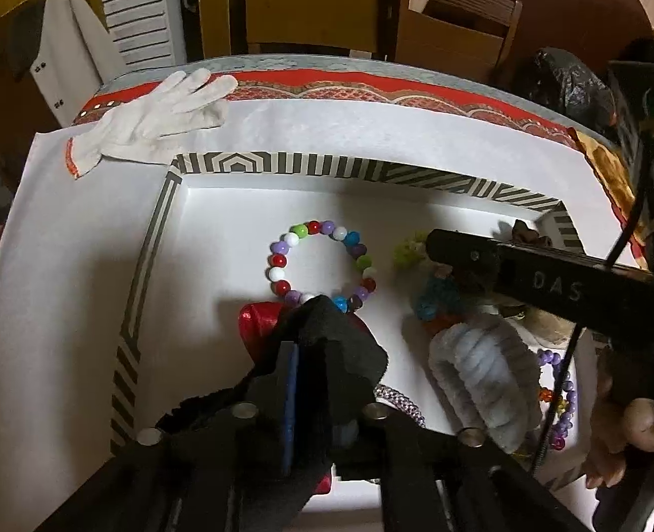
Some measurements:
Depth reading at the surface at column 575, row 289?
7.5 cm.
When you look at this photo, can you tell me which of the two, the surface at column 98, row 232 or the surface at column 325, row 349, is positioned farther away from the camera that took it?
The surface at column 98, row 232.
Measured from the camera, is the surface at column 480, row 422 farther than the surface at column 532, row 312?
No.
